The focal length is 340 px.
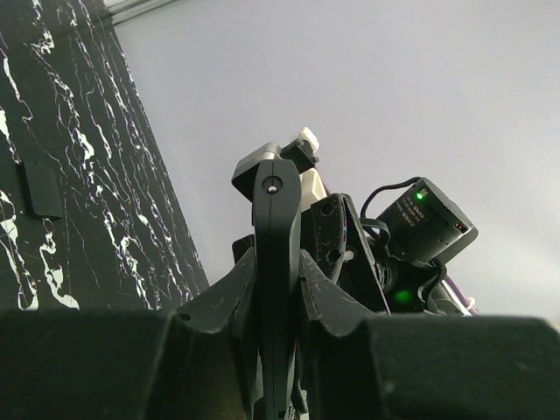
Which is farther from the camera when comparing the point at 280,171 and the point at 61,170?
the point at 61,170

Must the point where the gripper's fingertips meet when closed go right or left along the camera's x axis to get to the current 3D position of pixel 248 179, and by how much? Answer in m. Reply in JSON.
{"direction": "left", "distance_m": 0.022}

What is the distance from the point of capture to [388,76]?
733 mm

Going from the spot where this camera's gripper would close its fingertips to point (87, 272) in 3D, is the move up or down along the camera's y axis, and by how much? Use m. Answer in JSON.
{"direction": "down", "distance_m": 0.046}

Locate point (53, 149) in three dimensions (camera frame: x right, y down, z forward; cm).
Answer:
(-25.9, -7.3, 38.4)

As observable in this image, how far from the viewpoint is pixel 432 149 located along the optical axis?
2.447 ft

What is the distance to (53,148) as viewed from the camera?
385 mm

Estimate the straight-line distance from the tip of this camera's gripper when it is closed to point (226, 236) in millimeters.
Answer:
660

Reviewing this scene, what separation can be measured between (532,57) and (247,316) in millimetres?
899

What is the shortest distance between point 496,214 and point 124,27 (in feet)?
3.046

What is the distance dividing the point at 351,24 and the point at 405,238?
2.055 ft

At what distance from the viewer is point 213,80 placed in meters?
0.757

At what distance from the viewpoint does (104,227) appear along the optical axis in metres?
0.430

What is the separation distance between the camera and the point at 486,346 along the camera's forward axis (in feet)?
0.106

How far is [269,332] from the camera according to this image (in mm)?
102

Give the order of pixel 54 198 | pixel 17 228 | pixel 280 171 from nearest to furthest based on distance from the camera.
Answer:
1. pixel 280 171
2. pixel 17 228
3. pixel 54 198

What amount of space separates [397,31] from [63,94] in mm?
647

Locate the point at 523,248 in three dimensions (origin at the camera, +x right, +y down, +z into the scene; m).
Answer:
(0.546, 0.078, 0.760)

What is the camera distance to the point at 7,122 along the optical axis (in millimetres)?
332

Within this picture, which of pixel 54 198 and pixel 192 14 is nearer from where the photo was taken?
pixel 54 198

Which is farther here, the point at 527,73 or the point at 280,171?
the point at 527,73

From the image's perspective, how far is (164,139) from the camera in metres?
0.765

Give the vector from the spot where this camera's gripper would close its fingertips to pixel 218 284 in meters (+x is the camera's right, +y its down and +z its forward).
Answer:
(-0.017, 0.002, -0.047)

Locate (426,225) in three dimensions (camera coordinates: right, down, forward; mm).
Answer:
(113, 9, 264)

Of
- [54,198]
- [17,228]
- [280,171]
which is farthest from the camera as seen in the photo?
[54,198]

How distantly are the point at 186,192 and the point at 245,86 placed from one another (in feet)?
0.897

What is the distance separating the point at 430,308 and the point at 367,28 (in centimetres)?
64.2
